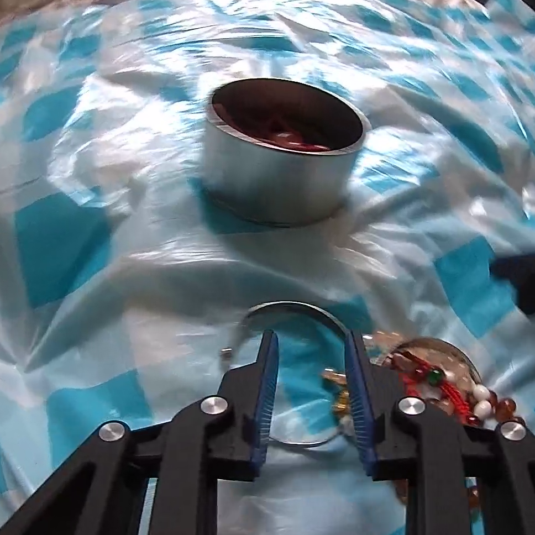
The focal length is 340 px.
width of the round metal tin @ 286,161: 81 millimeters
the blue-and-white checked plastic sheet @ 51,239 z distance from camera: 140 millimeters
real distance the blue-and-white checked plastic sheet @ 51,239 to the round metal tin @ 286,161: 129 millimeters
